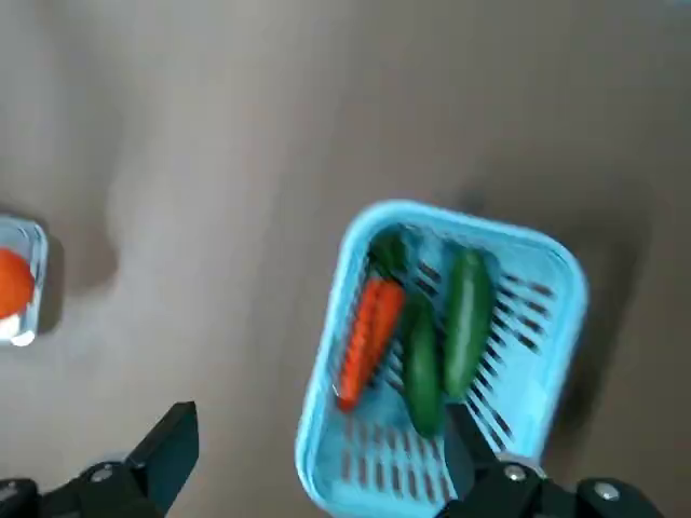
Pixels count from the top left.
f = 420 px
Question: The cucumber @ column 471, row 299 won't move. To reach it, does the basket @ column 363, row 463 go up or down in the image?
Answer: Up.

Question: The cucumber @ column 471, row 299 stays put; if you carried the basket @ column 363, row 463 there, would you move it right or left across the image?
Answer: Right.

Question: Quick check: is the cucumber @ column 471, row 299 more than 8cm wide? (Y/N)
Answer: N.

